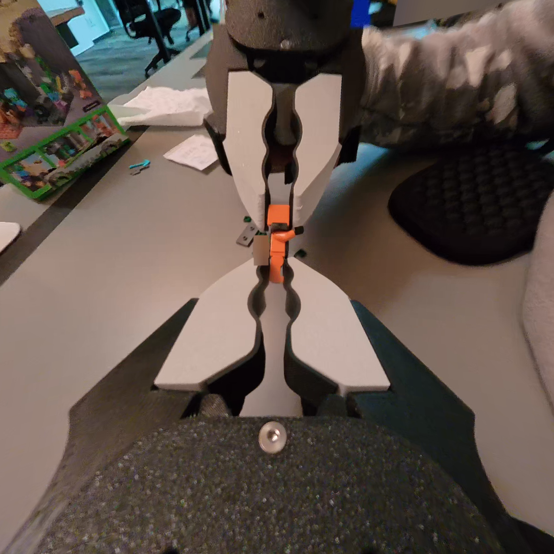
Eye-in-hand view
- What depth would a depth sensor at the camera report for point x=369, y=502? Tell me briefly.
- Depth: 41 millimetres.
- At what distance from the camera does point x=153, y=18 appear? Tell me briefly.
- Estimated at 2293 millimetres.
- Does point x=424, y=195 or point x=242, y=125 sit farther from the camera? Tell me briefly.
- The more distant is point x=424, y=195.
